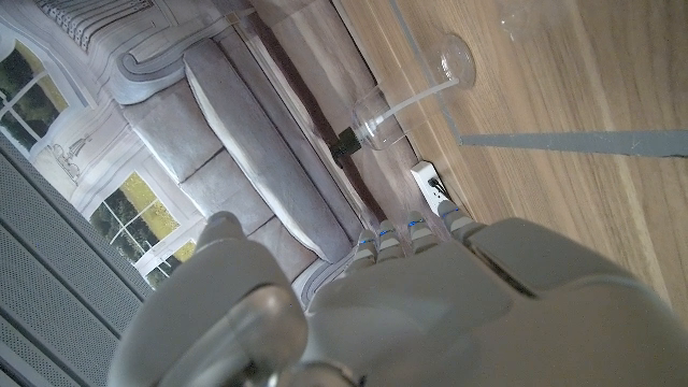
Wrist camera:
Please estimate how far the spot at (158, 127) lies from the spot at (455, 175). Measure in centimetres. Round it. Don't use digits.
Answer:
Sixty-seven centimetres.
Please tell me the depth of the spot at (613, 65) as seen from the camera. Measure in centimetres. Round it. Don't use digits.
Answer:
Fifteen centimetres.
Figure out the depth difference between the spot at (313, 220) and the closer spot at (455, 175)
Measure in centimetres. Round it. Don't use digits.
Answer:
Ten centimetres.
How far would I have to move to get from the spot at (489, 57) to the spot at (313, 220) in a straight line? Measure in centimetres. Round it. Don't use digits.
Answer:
Forty-seven centimetres.
